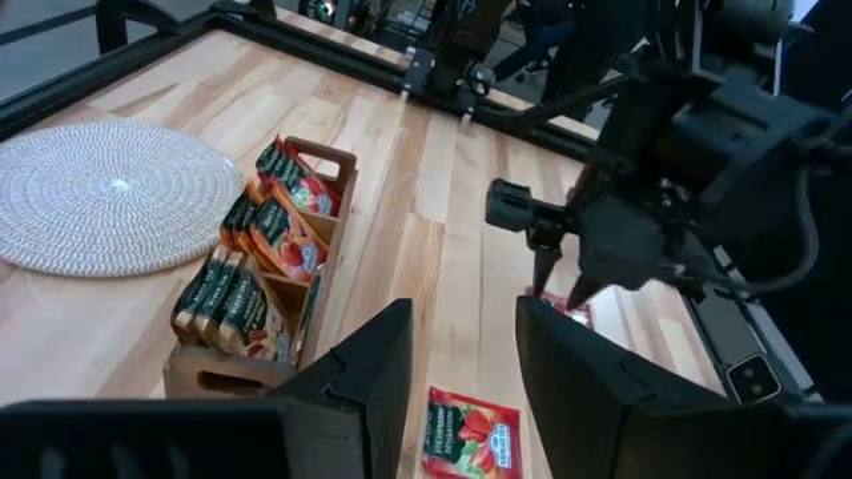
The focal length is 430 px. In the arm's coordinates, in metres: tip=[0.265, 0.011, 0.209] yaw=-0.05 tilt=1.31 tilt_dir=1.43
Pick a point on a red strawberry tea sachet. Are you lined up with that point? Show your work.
Red strawberry tea sachet: pixel (471, 446)
Where the gripper would land if lowered straight down: below the picture
Gap right in the picture ~ 0.091 m
Gap up in the picture ~ 0.087 m
Picture right, in the arm's axes = (cos(yaw), sin(yaw)) = (cos(-0.05), sin(-0.05)) = (0.999, -0.050)
Picture up, in the arm's axes = (-sin(yaw), cos(yaw)) = (0.050, 0.999)
Move = gap right * picture right + gap up * picture up = 0.091 * (0.999, -0.050) + 0.087 * (0.050, 0.999) = (0.095, 0.082) m
New position = tip + move = (0.265, 0.011) + (0.095, 0.082) = (0.360, 0.093) m
Length of the move = sqrt(0.095**2 + 0.082**2) = 0.125 m
Lined up (within 0.02 m)? 0.125 >= 0.02, so no
